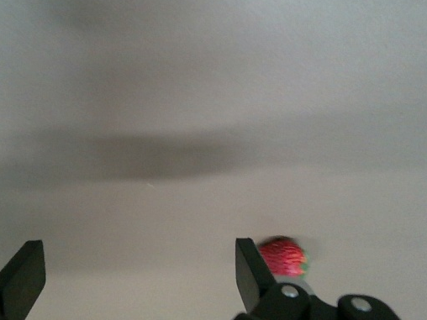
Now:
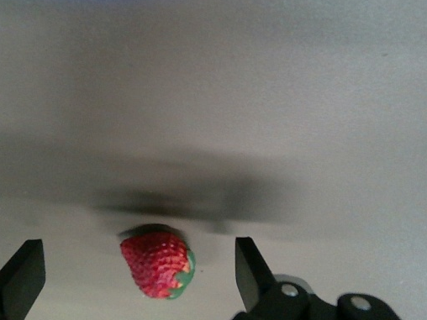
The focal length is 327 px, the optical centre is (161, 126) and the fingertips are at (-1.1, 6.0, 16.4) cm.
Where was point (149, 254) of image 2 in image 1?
[277, 253]
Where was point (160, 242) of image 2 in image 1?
[283, 246]
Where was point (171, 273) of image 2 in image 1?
[295, 264]
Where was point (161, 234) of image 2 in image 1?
[282, 241]
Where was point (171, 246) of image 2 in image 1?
[290, 247]
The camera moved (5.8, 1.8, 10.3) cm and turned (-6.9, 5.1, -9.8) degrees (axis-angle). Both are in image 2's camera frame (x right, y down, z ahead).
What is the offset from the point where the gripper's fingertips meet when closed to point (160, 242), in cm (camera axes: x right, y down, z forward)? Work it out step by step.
Match in image 1: (283, 246)
Lens distortion: small
With the camera's turn undone = (283, 246) rotated by (6.9, -5.1, 9.8) degrees = (230, 216)
Shift in x = 230 − 160 = 70 px
Pixels from centre = 230 − 161 = 69 px
Depth = (focal length × move right − pixels from centre × move ahead) / shift = (327 × 5.8 − 69 × 10.3) / 70 = (1896.6 − 710.7) / 70 = 1185.9 / 70 = 16.9 cm
Right of the camera = (x − centre x) × depth / focal length = (160 − 161) × 16.9 / 327 = -0.1 cm
Down from the camera = (y − centre y) × depth / focal length = (242 − 126) × 16.9 / 327 = 6.0 cm
From the fingertips = (right, down, depth) − fingertips = (-0.1, 6.0, 16.9) − (-1.1, 6.0, 16.4) = (1.0, 0.0, 0.5) cm
Between the fingers? maybe
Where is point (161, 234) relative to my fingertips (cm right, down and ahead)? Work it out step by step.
Match in image 1: (282, 241)
Lens distortion: small
With the camera's turn undone = (282, 241) rotated by (6.9, -5.1, 9.8) degrees = (230, 211)
Shift in x = 230 − 161 = 69 px
Pixels from centre = 230 − 161 = 69 px
Depth = (focal length × move right − pixels from centre × move ahead) / shift = (327 × 5.8 − 69 × 10.3) / 69 = (1896.6 − 710.7) / 69 = 1185.9 / 69 = 17.2 cm
Right of the camera = (x − centre x) × depth / focal length = (161 − 161) × 17.2 / 327 = 0.0 cm
Down from the camera = (y − centre y) × depth / focal length = (234 − 126) × 17.2 / 327 = 5.7 cm
From the fingertips = (right, down, depth) − fingertips = (0.0, 5.7, 17.2) − (-1.1, 6.0, 16.4) = (1.1, -0.3, 0.8) cm
Between the fingers? maybe
